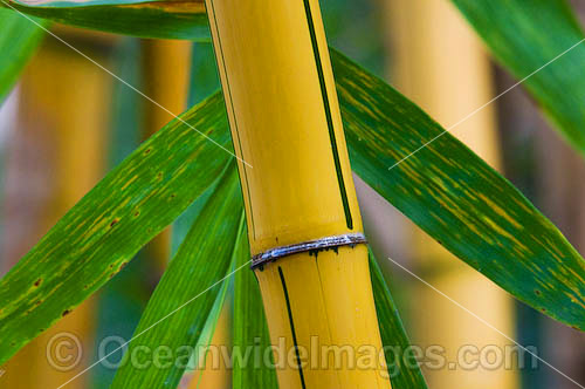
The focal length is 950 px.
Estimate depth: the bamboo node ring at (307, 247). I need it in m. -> 0.575 m
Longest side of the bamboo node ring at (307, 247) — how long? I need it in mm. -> 70 mm
